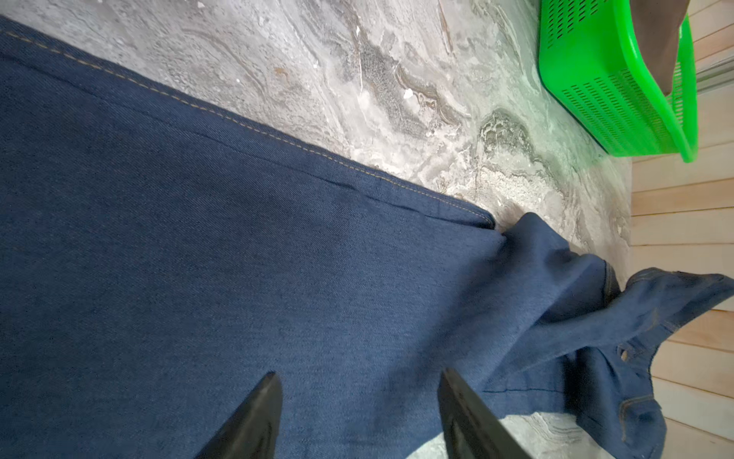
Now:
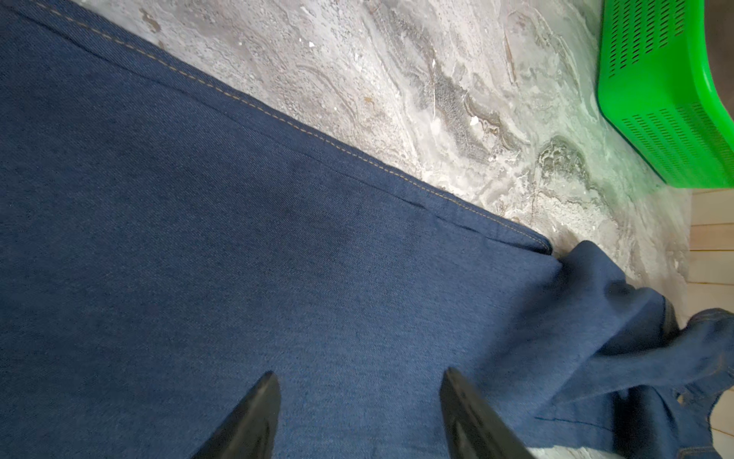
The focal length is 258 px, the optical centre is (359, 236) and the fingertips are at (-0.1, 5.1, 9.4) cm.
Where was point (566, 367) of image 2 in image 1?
[506, 340]
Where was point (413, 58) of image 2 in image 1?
[333, 24]
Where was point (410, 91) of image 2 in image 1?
[331, 61]
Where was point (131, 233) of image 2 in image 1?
out of view
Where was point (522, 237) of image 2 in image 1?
[465, 213]
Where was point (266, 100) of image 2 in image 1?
[143, 71]
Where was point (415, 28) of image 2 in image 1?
out of view
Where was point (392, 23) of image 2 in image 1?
out of view
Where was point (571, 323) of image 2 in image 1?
[511, 296]
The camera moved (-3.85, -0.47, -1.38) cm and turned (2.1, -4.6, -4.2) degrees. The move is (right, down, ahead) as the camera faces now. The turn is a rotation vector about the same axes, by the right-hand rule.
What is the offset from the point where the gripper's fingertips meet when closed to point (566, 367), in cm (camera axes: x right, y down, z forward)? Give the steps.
Match in image 1: (506, 340)
Lens distortion: small
Corrected for the turn = (506, 340) rotated by (-2.1, 4.6, 4.2) degrees = (529, 369)
Shift in x = 529 - 566 = -37 px
Pixels from centre = 529 - 359 = 170 px
Depth = (focal length * move right - pixels from centre * move ahead) / shift = (258 * (-3.85) - 170 * (-1.38)) / (-37) = (-993.3 - (-234.6)) / (-37) = -758.7 / (-37) = 20.5 cm
Right of the camera ~ 16.6 cm
Down from the camera ~ 9.7 cm
Offset = (right, down, depth) - fingertips = (16.6, 9.7, 20.5) - (-0.1, 5.1, 9.4) = (16.7, 4.6, 11.1) cm
Is that point where the fingertips would close? no
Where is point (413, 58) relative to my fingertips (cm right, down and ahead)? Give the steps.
Match in image 1: (333, 24)
Lens distortion: small
Corrected for the turn = (333, 24) rotated by (-2.1, 4.6, 4.2) degrees = (369, 39)
Shift in x = 369 - 413 = -44 px
Pixels from centre = 369 - 359 = 10 px
Depth = (focal length * move right - pixels from centre * move ahead) / shift = (258 * (-3.85) - 10 * (-1.38)) / (-44) = (-993.3 - (-13.8)) / (-44) = -979.5 / (-44) = 22.3 cm
Right of the camera ~ 4.7 cm
Down from the camera ~ -14.5 cm
Offset = (right, down, depth) - fingertips = (4.7, -14.5, 22.3) - (-0.1, 5.1, 9.4) = (4.8, -19.6, 12.9) cm
Is that point where the fingertips would close? no
